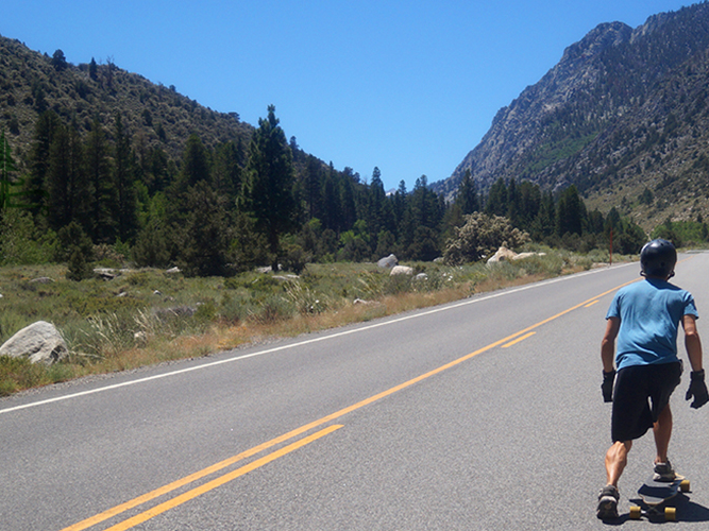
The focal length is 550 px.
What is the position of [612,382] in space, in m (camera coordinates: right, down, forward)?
(1.77, 0.81, 3.76)

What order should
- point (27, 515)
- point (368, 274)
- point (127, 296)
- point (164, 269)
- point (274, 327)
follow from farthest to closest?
point (164, 269) > point (127, 296) > point (368, 274) > point (274, 327) > point (27, 515)

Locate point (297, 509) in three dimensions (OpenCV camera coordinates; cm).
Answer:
(-39, 164, 372)

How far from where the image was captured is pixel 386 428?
17.7ft

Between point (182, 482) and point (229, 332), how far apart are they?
26.7 feet

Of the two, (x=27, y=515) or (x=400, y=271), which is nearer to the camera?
(x=27, y=515)

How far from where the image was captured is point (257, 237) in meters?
50.5

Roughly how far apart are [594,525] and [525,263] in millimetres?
28256

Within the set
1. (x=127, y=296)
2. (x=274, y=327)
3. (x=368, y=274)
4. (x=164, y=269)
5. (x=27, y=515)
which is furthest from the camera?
(x=164, y=269)

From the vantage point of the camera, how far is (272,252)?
53343 millimetres

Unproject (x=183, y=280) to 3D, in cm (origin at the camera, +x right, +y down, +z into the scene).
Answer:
(-1241, 112, 4033)

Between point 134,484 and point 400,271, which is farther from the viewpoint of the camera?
point 400,271

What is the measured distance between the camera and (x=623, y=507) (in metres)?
3.70

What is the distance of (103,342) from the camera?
10.7 m

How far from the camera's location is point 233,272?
46.8 meters

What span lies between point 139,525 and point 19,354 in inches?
310

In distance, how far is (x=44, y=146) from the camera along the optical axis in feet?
223

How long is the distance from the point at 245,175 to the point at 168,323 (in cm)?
4254

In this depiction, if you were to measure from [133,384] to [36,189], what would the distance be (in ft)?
217

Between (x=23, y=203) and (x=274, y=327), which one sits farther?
(x=23, y=203)

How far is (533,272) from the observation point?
29421 millimetres

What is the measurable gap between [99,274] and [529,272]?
29.2m

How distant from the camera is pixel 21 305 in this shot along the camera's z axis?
22361 mm
